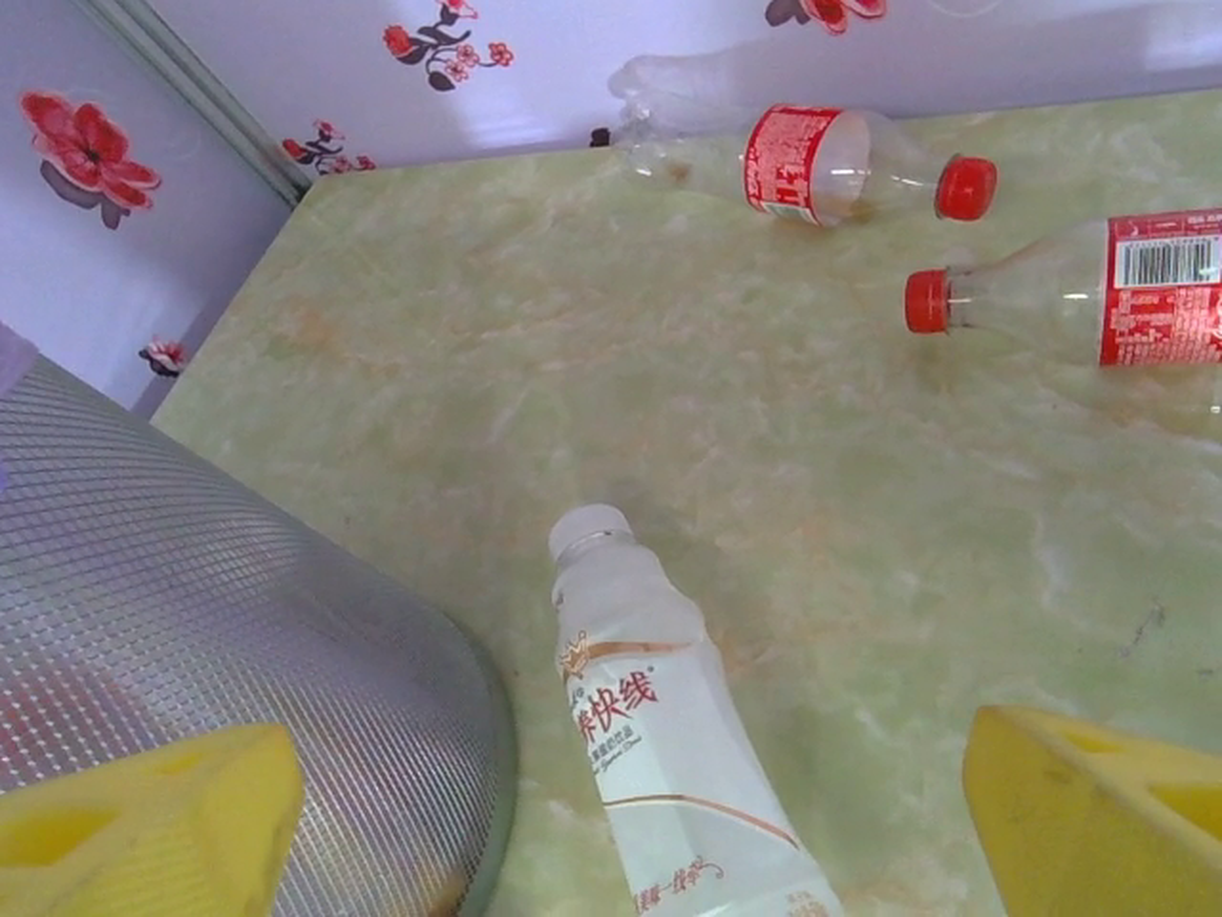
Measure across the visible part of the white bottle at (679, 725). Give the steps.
Physical span ≈ 5.9 cm
Edge pixels: (592, 768), (731, 701)
Span in pixels = √((731 - 592)² + (768 - 701)²) = 154 px
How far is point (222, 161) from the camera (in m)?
0.759
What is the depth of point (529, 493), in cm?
44.0
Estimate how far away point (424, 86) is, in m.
0.625
